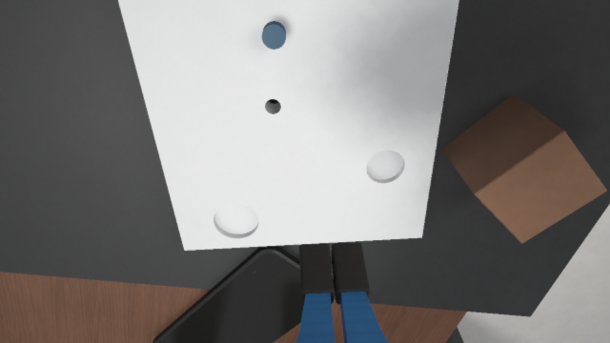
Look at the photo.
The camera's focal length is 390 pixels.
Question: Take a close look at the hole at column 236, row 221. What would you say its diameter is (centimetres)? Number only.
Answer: 2.8

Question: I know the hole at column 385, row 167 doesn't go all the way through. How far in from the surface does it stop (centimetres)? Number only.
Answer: 0.4

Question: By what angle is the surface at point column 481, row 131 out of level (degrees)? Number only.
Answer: 90

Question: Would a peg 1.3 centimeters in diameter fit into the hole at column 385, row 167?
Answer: yes

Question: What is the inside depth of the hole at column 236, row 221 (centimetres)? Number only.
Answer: 0.4

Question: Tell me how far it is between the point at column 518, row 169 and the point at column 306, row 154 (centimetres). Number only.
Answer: 10.7

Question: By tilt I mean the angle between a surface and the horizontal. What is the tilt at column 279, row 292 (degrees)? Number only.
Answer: 0

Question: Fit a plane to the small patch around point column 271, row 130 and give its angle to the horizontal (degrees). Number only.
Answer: 0

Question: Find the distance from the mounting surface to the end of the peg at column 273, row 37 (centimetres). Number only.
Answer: 0.8

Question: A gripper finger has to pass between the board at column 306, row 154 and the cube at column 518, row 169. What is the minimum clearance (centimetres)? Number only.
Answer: 0.9

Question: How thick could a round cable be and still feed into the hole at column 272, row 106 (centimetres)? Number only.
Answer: 0.8

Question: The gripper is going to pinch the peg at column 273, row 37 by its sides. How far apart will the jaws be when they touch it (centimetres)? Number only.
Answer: 1.1

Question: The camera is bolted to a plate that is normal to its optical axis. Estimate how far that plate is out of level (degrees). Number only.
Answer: 32

